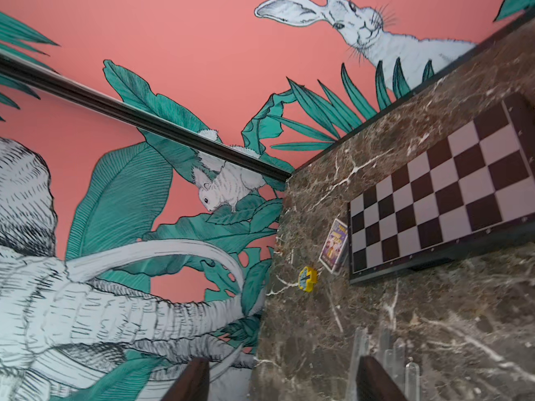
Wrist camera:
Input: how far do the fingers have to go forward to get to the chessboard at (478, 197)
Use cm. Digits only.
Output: 21.3
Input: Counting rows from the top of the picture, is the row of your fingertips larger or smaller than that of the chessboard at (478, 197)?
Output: larger
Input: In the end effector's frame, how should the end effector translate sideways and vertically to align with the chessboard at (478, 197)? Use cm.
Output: right: 21.5, down: 3.6
